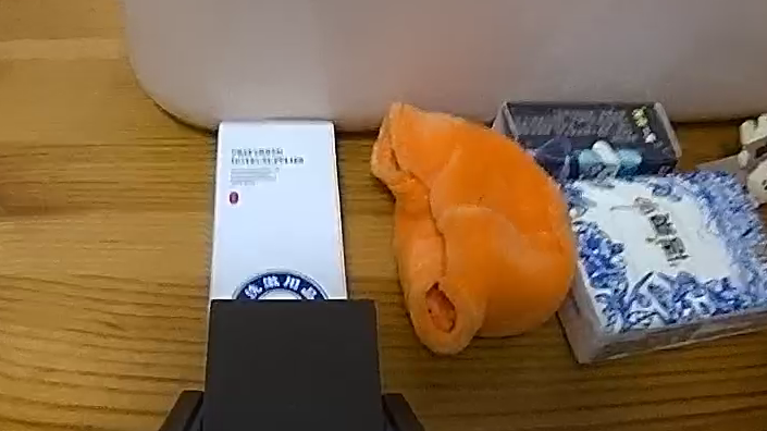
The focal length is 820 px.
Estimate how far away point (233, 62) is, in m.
0.207
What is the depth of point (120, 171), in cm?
22.9
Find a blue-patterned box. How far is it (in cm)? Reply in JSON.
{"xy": [673, 259], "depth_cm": 19.1}
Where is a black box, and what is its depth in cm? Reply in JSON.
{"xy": [291, 395], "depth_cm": 14.0}
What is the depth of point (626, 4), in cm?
19.7
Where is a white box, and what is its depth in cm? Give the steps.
Position in the image: (280, 216)
Endpoints: (213, 211), (341, 211)
Apparent size = 341 - 213 = 128 px
Actual size ≈ 3.2 cm
Depth = focal length * actual size / apparent size = 820 * 3.2 / 128 = 20.5 cm
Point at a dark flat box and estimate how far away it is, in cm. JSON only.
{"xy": [592, 131], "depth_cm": 21.7}
